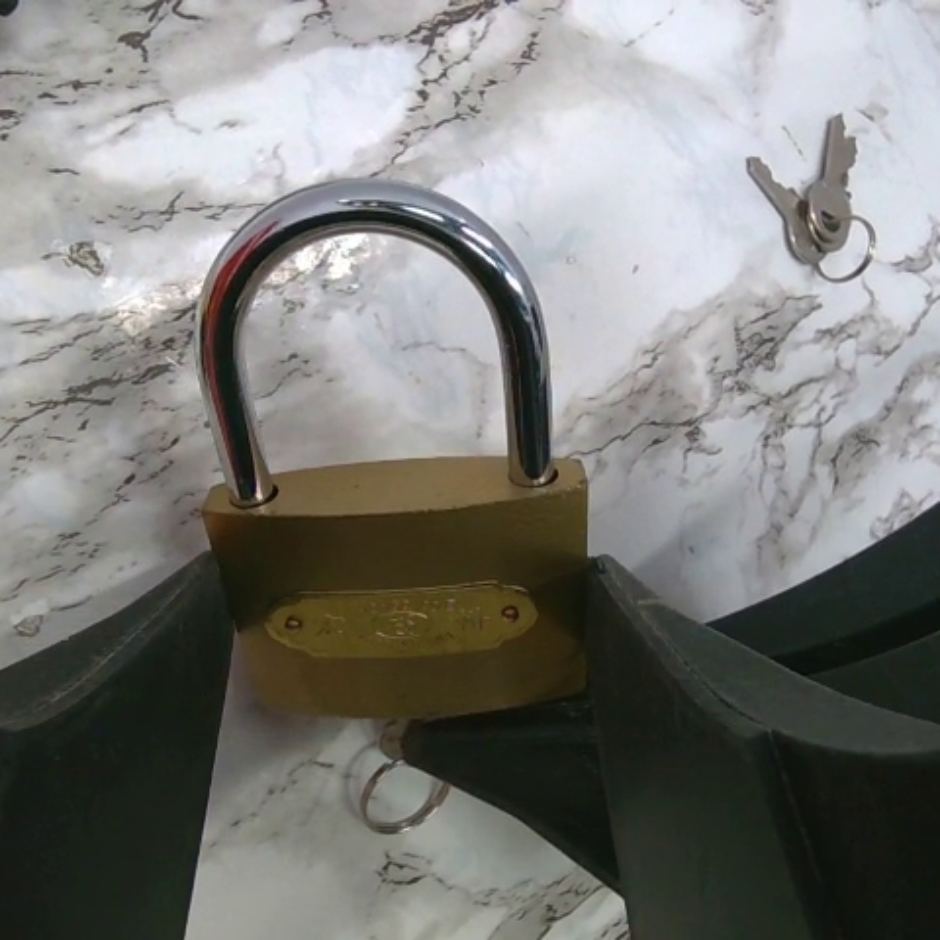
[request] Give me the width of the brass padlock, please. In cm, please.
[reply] About 5.5 cm.
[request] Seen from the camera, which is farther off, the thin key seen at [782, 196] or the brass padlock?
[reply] The thin key.
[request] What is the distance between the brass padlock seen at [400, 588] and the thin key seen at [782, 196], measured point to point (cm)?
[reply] About 17.6 cm.
